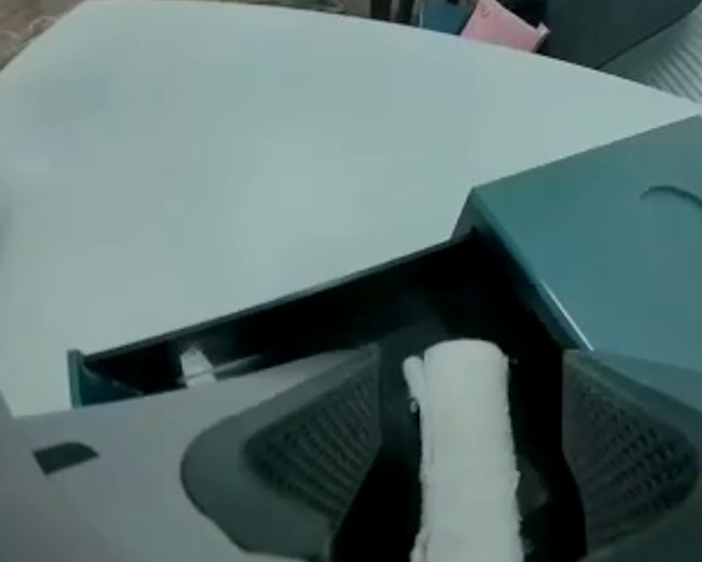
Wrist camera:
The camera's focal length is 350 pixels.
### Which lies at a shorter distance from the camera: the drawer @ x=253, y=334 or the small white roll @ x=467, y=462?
the small white roll

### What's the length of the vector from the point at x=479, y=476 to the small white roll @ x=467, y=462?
0.7 cm

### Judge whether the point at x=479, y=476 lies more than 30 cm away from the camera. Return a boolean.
false

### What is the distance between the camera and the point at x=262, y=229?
20.3 cm

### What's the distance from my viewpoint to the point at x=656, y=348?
9.9 cm

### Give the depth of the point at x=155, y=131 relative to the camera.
23.4 cm

